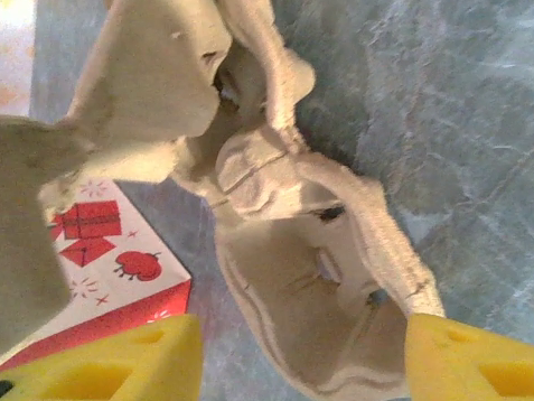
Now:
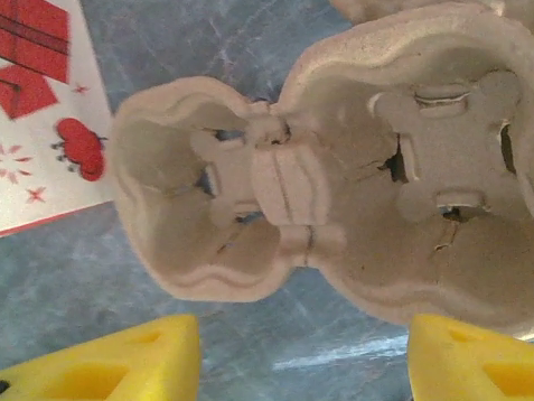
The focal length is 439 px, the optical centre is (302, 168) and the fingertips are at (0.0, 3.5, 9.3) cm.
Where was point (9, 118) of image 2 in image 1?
[80, 266]
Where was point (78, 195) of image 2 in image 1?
[137, 291]
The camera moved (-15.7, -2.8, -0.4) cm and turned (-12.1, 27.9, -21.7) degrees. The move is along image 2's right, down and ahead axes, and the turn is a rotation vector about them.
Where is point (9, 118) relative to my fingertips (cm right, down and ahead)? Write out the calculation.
Match in image 1: (80, 266)
Lens distortion: small
Corrected for the turn = (80, 266) rotated by (12.1, -27.9, 21.7) degrees = (-328, 6)
Parallax in x = -328 - 9 = -337 px
Pixels from centre = -328 - 302 = -630 px
Depth = (focal length · move right - pixels from centre · move ahead) / parallax = (439 · (-15.7) - (-630) · (-0.4)) / (-337) = (-6892.3 - 252) / (-337) = -7144.3 / (-337) = 21.2 cm
Right of the camera ≈ -14.3 cm
Down from the camera ≈ -2.5 cm
Offset = (right, down, depth) - fingertips = (-14.3, -2.5, 21.2) - (0.0, 3.5, 9.3) = (-14.3, -6.0, 11.9) cm
Between the fingers? no
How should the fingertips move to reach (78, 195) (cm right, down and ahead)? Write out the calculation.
Match in image 1: (137, 291)
Lens distortion: small
Corrected for the turn = (137, 291) rotated by (12.1, -27.9, 21.7) degrees = (-214, 79)
Parallax in x = -214 - 78 = -292 px
Pixels from centre = -214 - 302 = -516 px
Depth = (focal length · move right - pixels from centre · move ahead) / parallax = (439 · (-15.7) - (-516) · (-0.4)) / (-292) = (-6892.3 - 206.4) / (-292) = -7098.7 / (-292) = 24.3 cm
Right of the camera = (x - centre x) · depth / focal length = (78 - 302) · 24.3 / 439 = -12.4 cm
Down from the camera = (y - centre y) · depth / focal length = (195 - 168) · 24.3 / 439 = 1.5 cm
Offset = (right, down, depth) - fingertips = (-12.4, 1.5, 24.3) - (0.0, 3.5, 9.3) = (-12.4, -2.0, 15.0) cm
Between the fingers? no
